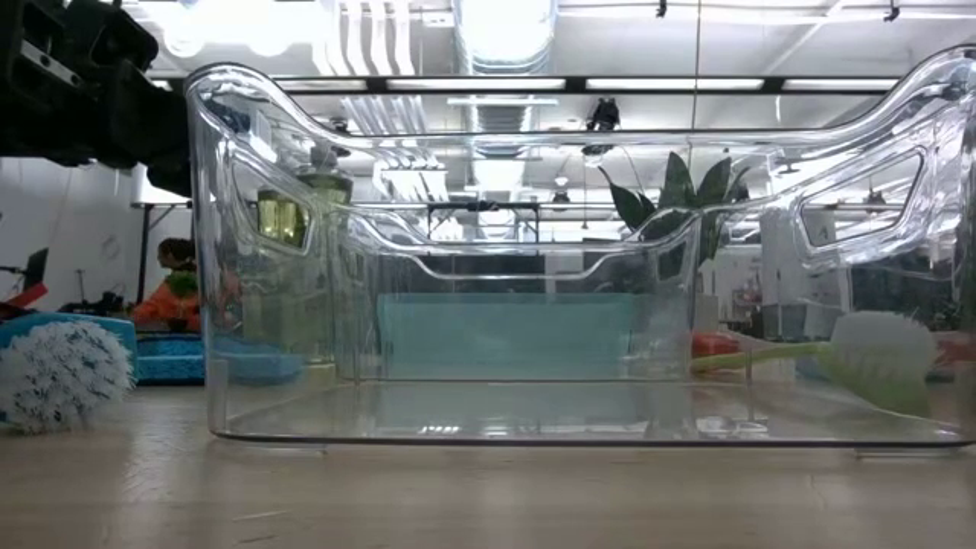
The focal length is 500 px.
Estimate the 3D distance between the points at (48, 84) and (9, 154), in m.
0.100
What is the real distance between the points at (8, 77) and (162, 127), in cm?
8.2
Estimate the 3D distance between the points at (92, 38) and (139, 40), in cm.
3.7
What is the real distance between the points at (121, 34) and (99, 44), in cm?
1.9
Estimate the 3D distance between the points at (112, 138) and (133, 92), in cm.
3.9
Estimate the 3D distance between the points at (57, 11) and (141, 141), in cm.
15.8
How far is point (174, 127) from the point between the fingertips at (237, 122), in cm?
3.9
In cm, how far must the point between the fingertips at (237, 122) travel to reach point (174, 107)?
4.0
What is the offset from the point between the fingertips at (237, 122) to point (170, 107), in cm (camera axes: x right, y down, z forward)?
-4.1, -0.7, -1.2
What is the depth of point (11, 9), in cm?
27.3
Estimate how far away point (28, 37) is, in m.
0.275
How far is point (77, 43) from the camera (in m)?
0.345
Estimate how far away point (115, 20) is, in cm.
35.5
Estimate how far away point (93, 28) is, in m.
0.347
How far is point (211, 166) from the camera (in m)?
0.450
